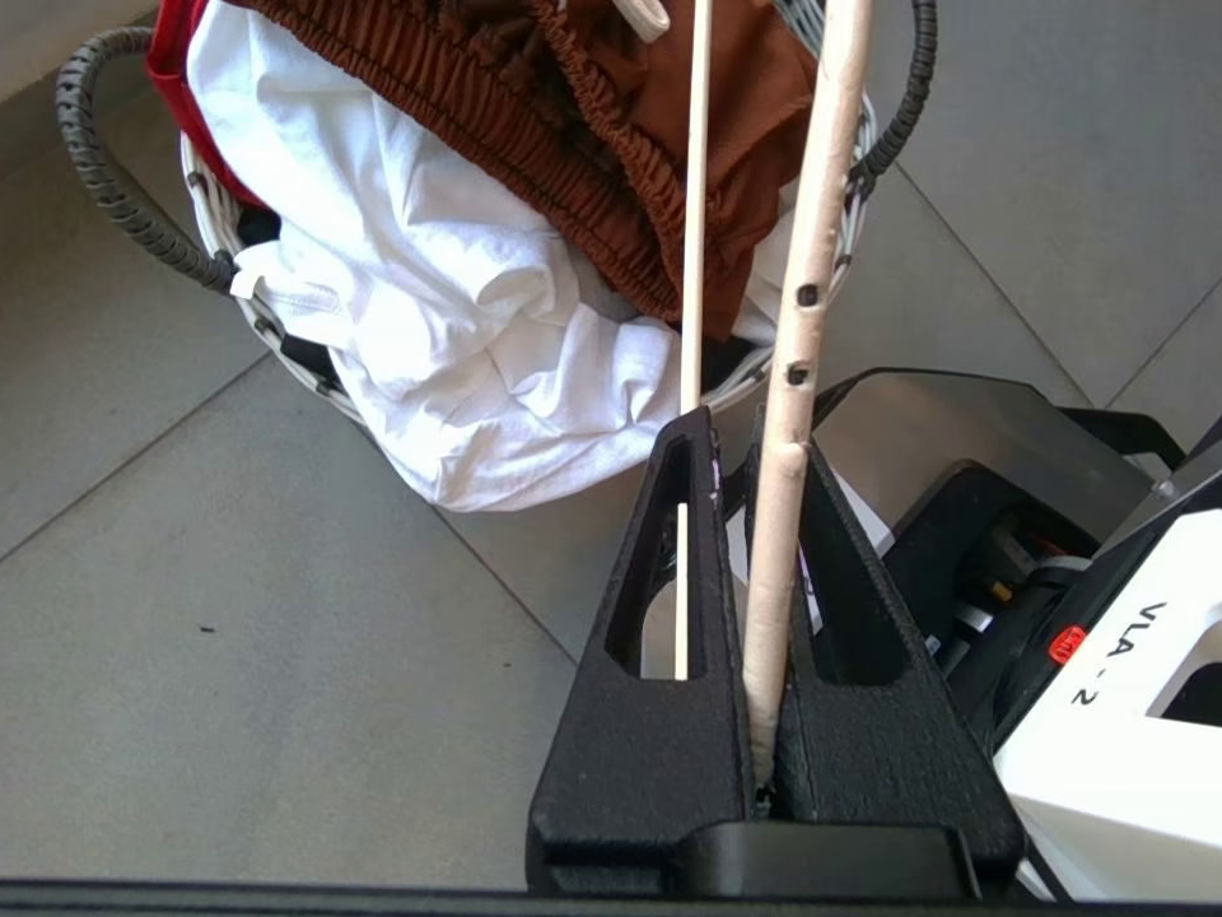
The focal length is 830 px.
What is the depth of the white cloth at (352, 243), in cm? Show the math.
True size ≈ 25.7 cm
Opposite edges: (200, 110), (616, 473)
Size in the image = √((616 − 200)² + (473 − 110)²) = 552 px
Distance = focal length × true size / size in the image = 830 × 25.7 / 552 = 38.6 cm
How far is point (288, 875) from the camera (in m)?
0.692
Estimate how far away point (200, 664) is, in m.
0.694
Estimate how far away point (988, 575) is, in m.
0.633
